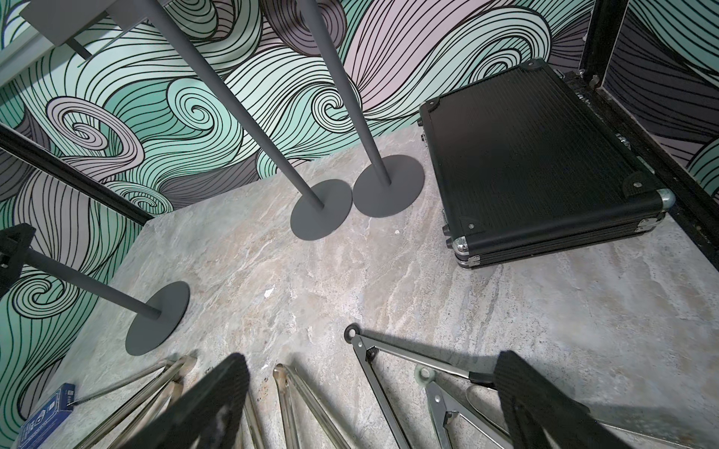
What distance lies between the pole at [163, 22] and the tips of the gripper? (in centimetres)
37.5 cm
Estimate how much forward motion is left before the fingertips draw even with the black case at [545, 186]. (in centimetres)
22.5 cm
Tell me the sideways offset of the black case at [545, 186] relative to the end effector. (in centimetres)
right 21.0 cm
